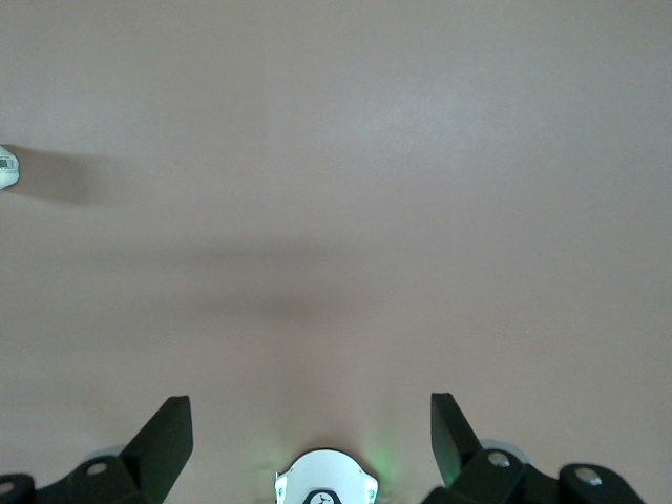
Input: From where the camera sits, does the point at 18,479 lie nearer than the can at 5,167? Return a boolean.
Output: True
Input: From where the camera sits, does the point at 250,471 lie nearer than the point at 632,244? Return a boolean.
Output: False
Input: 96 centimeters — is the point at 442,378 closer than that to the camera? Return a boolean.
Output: True
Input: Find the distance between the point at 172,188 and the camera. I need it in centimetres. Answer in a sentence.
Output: The distance from the camera to the point at 172,188 comes out to 65.5 centimeters.
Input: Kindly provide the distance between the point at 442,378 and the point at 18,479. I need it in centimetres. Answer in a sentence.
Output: The vector from the point at 442,378 to the point at 18,479 has a length of 68.2 centimeters.
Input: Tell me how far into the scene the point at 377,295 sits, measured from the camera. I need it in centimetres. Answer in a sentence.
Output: The z-distance from the camera to the point at 377,295 is 68.1 centimeters.
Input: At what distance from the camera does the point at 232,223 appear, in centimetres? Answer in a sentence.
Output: From where the picture was taken, the point at 232,223 is about 66.4 centimeters away.
